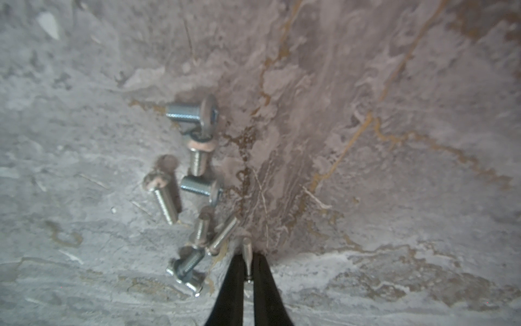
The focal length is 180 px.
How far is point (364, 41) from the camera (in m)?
0.055
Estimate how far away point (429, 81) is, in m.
0.060
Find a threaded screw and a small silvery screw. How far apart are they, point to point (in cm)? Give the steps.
Threaded screw: at (247, 241), depth ≈ 9.0 cm
Small silvery screw: at (156, 180), depth ≈ 6.9 cm
Gap across the image ≈ 4.5 cm
Depth gap = 9.0 - 6.9 = 2.1 cm
Straight-line distance = √(gap across the image² + depth gap²) = √(4.5² + 2.1²) = 5.0 cm
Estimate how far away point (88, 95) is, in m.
0.061
